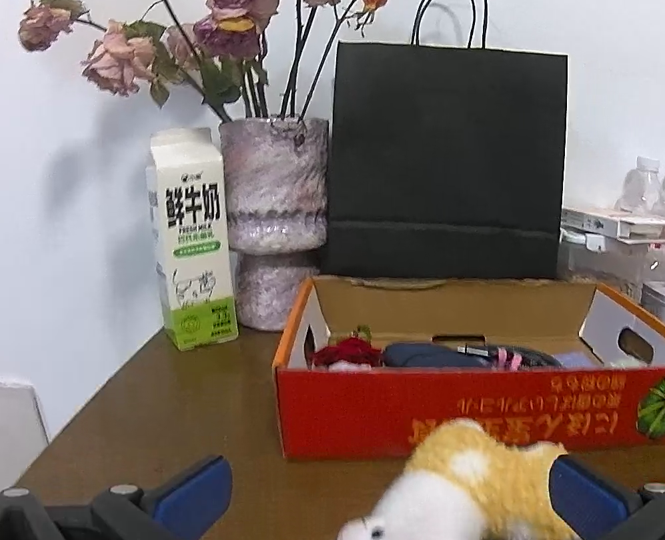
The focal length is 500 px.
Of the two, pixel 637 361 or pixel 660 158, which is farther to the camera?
pixel 660 158

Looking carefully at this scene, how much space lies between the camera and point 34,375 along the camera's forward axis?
0.76m

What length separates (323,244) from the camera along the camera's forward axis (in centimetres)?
55.1

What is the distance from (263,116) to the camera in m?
0.51

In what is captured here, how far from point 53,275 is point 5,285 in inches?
4.67

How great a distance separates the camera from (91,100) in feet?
2.10

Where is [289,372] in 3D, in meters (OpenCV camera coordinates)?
(-0.027, 0.063, 0.304)

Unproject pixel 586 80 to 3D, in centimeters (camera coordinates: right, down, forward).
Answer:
(32.6, -26.5, 56.9)

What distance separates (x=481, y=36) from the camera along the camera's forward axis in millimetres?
573

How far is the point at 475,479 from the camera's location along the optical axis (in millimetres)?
222

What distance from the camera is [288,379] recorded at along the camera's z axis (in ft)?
1.00

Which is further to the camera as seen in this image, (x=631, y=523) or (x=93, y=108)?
(x=93, y=108)

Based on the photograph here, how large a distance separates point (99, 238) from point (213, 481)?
0.66 m

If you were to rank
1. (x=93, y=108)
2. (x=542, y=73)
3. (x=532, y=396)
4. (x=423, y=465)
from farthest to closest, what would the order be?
(x=93, y=108) > (x=542, y=73) > (x=532, y=396) > (x=423, y=465)

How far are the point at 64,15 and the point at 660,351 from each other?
2.258 ft

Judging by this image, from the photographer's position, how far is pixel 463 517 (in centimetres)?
20.2

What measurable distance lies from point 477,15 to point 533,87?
6.64 inches

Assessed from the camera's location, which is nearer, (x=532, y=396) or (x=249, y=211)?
(x=532, y=396)

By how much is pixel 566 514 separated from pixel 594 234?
0.46 meters

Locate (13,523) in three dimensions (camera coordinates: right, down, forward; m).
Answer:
(-0.065, 0.046, 0.074)

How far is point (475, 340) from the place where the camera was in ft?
1.73

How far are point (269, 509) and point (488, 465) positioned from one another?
13.6 centimetres

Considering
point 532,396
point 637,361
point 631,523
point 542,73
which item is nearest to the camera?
point 631,523
